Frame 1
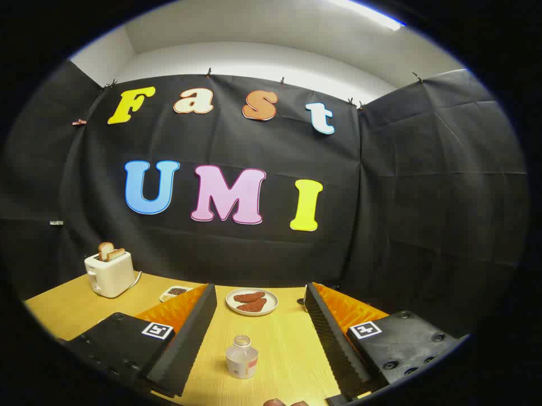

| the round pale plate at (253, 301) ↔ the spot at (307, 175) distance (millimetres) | 746 |
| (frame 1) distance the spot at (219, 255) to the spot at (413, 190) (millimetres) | 1027 |
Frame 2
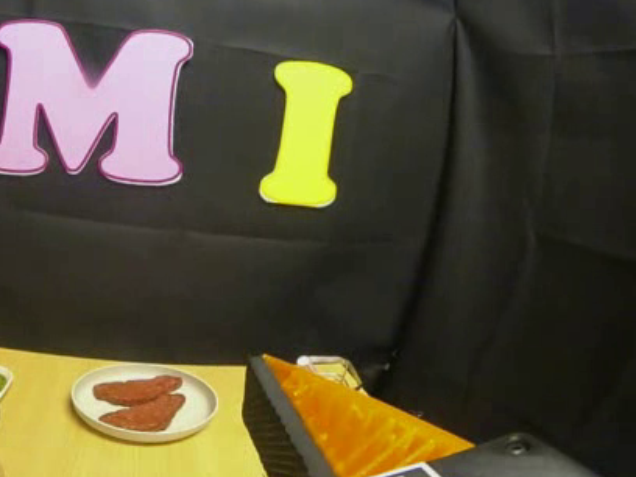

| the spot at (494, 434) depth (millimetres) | 907 |
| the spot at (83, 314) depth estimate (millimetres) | 831 |
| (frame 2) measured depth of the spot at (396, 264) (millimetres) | 1073 |
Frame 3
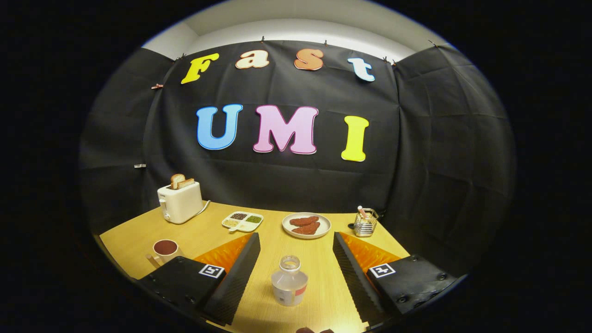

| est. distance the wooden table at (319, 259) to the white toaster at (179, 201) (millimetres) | 575 |
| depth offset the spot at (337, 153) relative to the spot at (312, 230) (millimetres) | 284 |
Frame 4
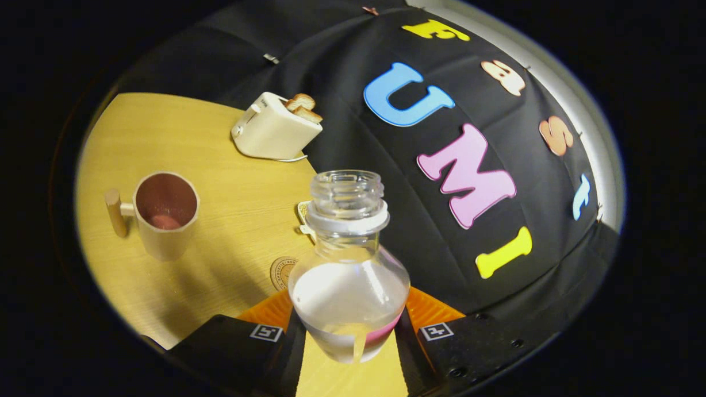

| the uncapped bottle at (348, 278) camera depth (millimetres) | 79 |
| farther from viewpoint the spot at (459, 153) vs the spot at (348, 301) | spot at (459, 153) |
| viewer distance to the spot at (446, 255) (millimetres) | 641 |
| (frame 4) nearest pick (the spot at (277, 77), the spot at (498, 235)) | spot at (498, 235) |
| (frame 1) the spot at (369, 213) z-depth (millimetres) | 948 |
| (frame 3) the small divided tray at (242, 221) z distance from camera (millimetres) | 559 |
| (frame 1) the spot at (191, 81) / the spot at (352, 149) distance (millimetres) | 1162 |
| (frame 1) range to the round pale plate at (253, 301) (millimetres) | 604 |
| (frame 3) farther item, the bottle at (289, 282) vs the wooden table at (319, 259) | wooden table |
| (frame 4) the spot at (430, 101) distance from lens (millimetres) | 591 |
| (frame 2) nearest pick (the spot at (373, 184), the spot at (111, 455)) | spot at (111, 455) |
